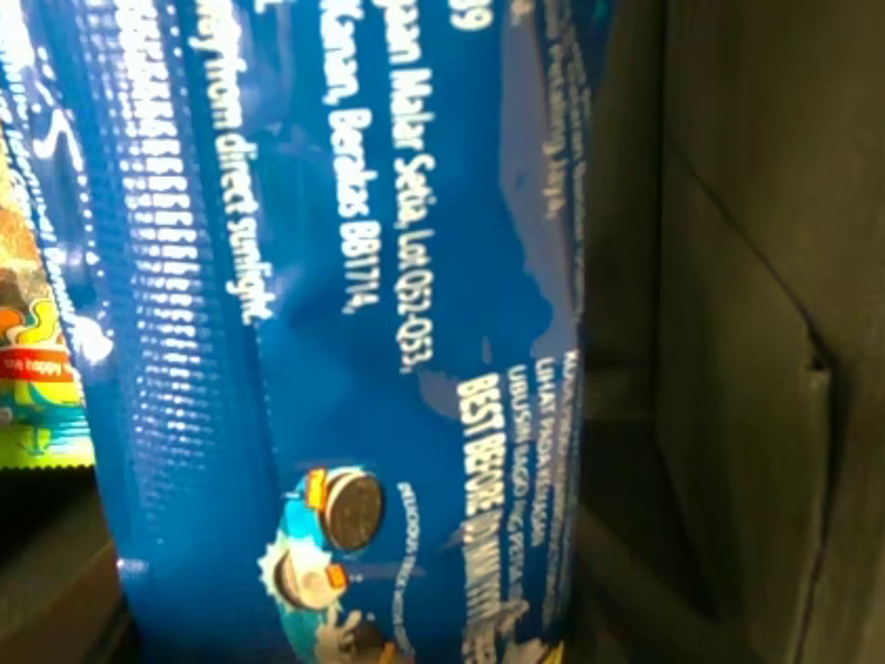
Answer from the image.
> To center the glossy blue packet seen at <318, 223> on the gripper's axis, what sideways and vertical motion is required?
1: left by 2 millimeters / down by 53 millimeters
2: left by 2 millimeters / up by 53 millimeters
2
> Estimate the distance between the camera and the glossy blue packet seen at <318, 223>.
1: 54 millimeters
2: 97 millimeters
1
